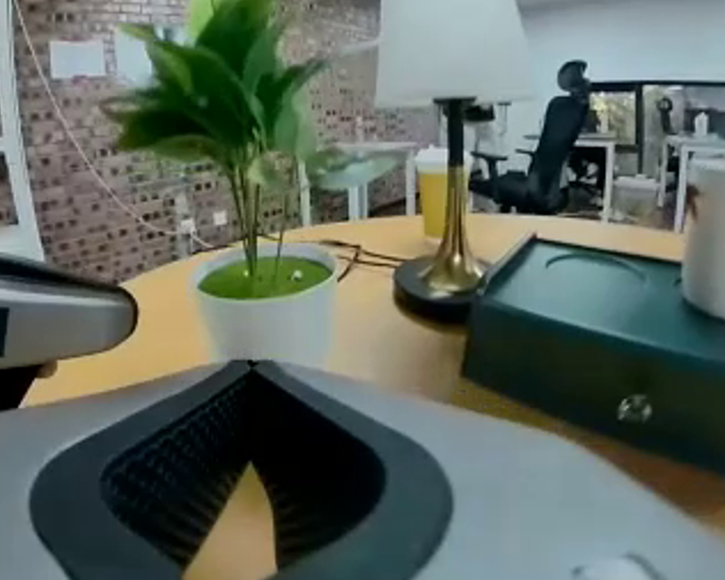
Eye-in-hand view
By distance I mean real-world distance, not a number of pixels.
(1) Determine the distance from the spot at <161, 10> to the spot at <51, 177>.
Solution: 123 cm.
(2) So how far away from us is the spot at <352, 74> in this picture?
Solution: 275 cm.
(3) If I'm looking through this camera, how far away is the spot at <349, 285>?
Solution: 45 cm.
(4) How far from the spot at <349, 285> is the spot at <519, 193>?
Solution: 197 cm.
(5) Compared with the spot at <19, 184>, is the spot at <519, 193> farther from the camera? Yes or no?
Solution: Yes.
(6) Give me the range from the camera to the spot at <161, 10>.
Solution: 138 cm.
